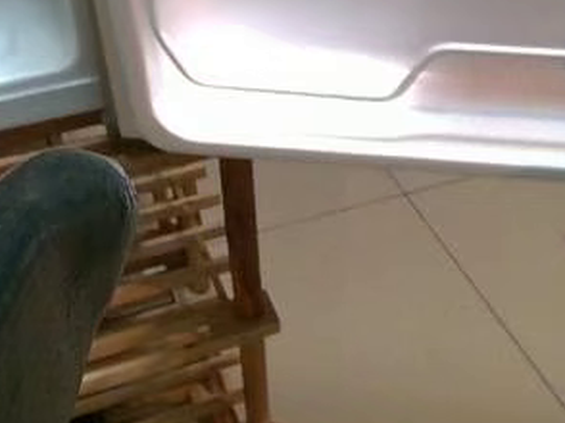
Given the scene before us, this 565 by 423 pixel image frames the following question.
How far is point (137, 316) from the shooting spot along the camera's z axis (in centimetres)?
68.1

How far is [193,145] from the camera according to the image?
1.143 feet

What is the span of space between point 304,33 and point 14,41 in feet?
0.730

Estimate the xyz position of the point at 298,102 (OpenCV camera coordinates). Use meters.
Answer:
(0.008, -0.050, 0.358)

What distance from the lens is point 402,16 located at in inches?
13.35

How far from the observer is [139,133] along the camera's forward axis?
0.365m

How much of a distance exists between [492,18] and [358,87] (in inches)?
2.66

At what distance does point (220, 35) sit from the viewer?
36.3cm

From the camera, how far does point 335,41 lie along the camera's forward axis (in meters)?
0.353

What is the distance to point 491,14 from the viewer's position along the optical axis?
1.085 feet

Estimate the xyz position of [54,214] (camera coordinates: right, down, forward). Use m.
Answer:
(-0.022, 0.000, 0.078)

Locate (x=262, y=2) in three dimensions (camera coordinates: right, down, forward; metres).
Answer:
(-0.009, -0.095, 0.348)

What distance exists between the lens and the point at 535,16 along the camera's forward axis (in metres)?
0.327

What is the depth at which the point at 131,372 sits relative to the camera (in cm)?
63.8

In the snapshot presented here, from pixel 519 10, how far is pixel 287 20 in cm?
10.4
